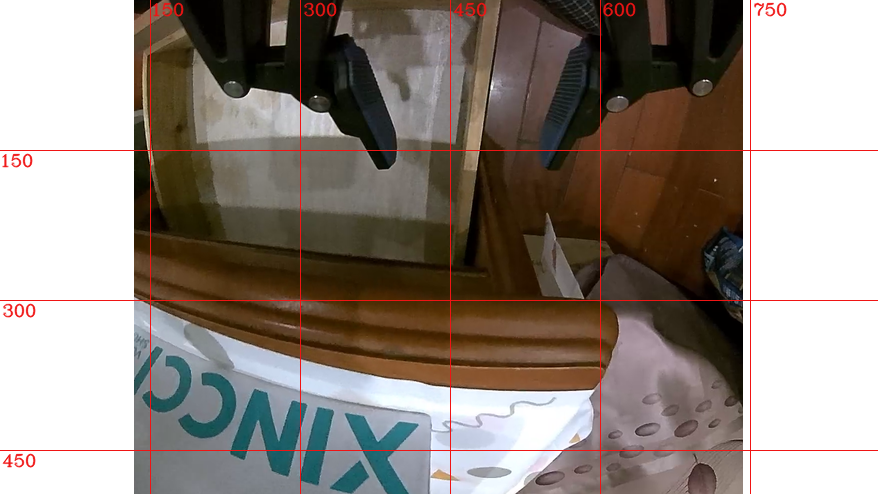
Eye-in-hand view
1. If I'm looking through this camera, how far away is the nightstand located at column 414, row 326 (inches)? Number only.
4
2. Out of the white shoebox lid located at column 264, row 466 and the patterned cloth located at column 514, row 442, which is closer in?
white shoebox lid
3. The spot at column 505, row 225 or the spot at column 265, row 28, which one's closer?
spot at column 265, row 28
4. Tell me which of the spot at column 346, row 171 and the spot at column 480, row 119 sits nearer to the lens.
spot at column 480, row 119
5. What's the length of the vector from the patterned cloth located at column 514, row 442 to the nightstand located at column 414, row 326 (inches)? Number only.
4
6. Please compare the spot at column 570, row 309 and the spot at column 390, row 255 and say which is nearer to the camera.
spot at column 570, row 309
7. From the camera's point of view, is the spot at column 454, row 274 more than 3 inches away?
yes
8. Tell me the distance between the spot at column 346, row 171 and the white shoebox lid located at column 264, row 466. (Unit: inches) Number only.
10
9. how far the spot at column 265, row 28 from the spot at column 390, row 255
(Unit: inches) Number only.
11
